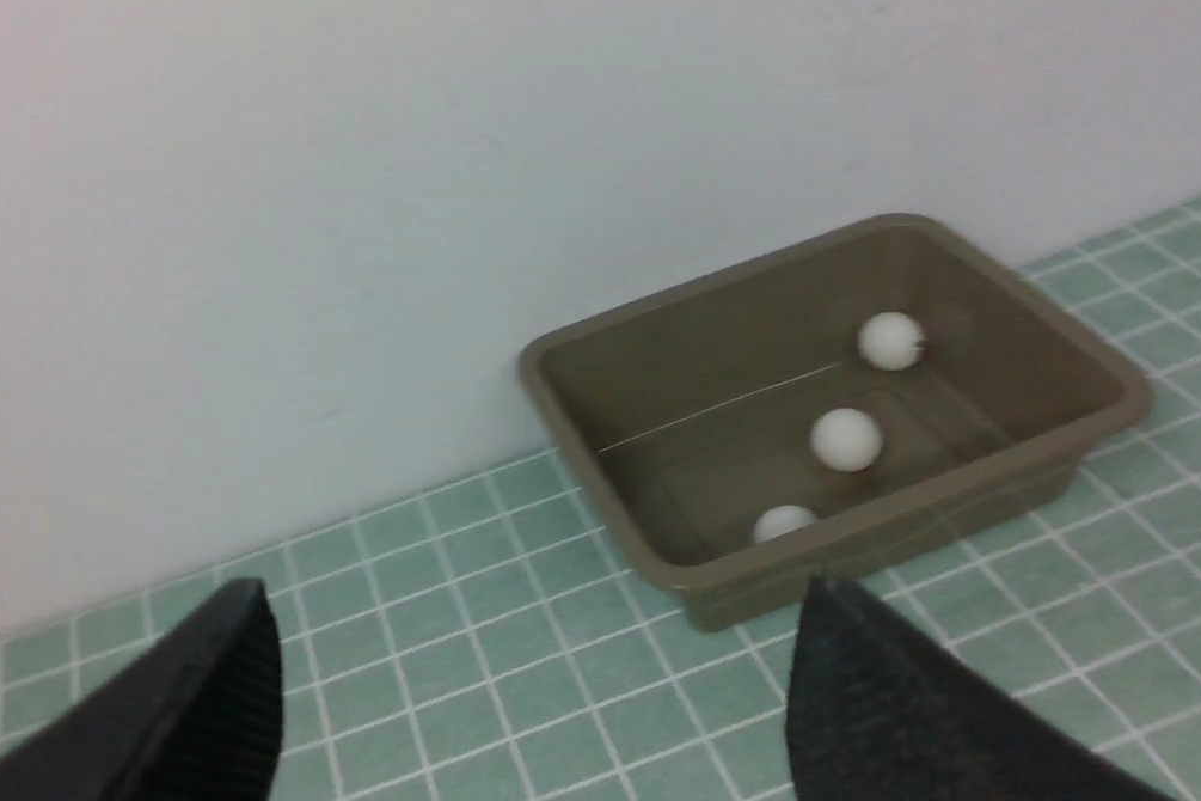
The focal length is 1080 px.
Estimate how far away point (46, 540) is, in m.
0.665
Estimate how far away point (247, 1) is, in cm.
50.2
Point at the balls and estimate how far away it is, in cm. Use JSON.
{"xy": [846, 439], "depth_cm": 65.7}
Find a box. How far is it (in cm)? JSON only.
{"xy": [949, 527], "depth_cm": 61.1}
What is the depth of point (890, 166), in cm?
69.3
